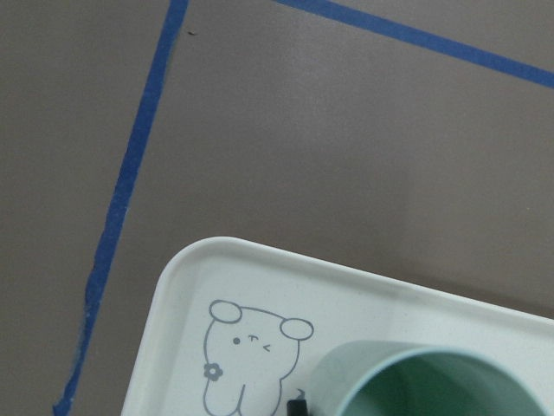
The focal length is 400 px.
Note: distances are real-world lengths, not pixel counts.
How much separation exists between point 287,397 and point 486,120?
0.21 metres

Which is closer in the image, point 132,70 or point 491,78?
point 132,70

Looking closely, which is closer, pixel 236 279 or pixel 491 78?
pixel 236 279

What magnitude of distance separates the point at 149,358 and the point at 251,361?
0.184ft

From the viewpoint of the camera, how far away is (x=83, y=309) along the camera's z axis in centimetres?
22.0

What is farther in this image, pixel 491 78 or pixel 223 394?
pixel 491 78

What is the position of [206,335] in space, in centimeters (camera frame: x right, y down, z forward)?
(-4.0, 7.2, 22.3)

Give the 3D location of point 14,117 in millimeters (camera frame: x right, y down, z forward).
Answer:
(-145, -49, 219)

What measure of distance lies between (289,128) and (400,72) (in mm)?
78

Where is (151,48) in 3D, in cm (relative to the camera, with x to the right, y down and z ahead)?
(-7.2, -9.1, 22.9)

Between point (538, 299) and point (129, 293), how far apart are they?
24.9 cm

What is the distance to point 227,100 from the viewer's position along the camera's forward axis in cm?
23.3

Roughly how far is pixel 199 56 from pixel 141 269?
127 mm

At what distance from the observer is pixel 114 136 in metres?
0.23

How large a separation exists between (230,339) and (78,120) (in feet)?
0.49

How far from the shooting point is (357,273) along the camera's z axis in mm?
228

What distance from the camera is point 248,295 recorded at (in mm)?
226

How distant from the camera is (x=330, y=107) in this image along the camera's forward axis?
24.0cm

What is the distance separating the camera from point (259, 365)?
22.6cm

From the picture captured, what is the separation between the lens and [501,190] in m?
0.25

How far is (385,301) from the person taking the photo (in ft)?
0.77
